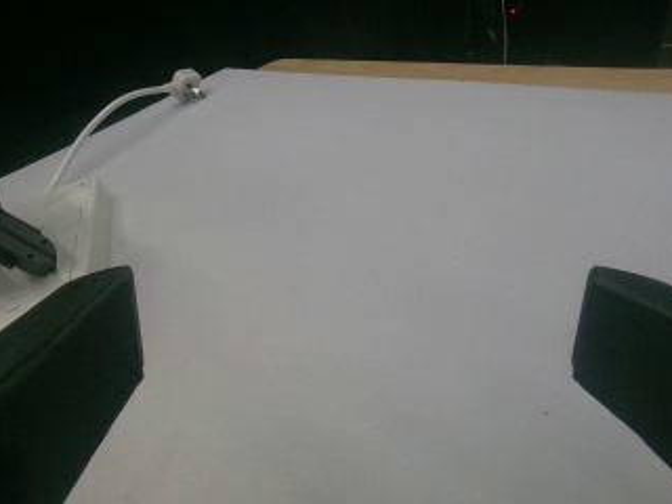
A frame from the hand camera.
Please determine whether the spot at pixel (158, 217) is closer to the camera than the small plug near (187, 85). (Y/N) Y
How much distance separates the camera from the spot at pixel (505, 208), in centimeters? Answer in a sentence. The depth of the spot at pixel (505, 208) is 27.7 centimeters.
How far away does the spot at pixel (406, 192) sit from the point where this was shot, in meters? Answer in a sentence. Relative to the camera, the spot at pixel (406, 192) sits at a depth of 0.313 meters.
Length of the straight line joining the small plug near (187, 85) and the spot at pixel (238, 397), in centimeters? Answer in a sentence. The actual distance between the small plug near (187, 85) and the spot at pixel (238, 397) is close to 50.4 centimeters.
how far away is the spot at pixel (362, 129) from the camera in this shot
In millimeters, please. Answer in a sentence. The range from the camera to the spot at pixel (362, 129) is 411 millimeters.
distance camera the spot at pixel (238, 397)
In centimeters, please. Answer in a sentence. Looking through the camera, the spot at pixel (238, 397) is about 20.1 centimeters away.
